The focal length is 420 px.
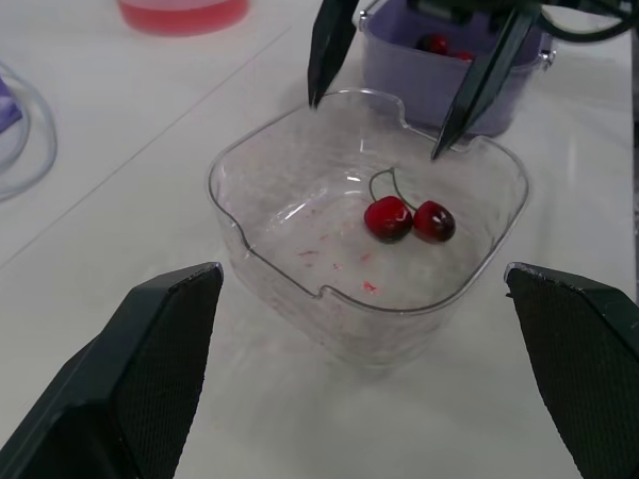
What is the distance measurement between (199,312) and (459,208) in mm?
262

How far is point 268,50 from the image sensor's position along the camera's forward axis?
474 millimetres

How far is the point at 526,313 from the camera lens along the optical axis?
91 mm

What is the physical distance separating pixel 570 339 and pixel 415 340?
0.164 metres

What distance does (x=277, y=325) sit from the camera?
24.9 centimetres

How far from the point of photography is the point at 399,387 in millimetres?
223

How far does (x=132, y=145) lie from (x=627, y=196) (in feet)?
1.346

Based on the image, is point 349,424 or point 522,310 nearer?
point 522,310

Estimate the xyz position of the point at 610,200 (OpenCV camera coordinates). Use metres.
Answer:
(0.231, -0.031, 0.325)

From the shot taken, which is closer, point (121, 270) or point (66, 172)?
point (121, 270)

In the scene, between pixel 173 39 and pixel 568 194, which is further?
pixel 173 39

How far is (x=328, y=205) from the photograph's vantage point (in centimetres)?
31.0

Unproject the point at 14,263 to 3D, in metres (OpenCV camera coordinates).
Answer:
(-0.200, 0.016, 0.276)

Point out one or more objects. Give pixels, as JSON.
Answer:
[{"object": "bowl", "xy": [294, 282]}]

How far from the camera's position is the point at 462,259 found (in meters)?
0.278

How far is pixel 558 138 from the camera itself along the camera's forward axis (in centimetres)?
37.5

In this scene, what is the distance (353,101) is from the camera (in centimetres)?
30.4

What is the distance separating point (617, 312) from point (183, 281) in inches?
2.99
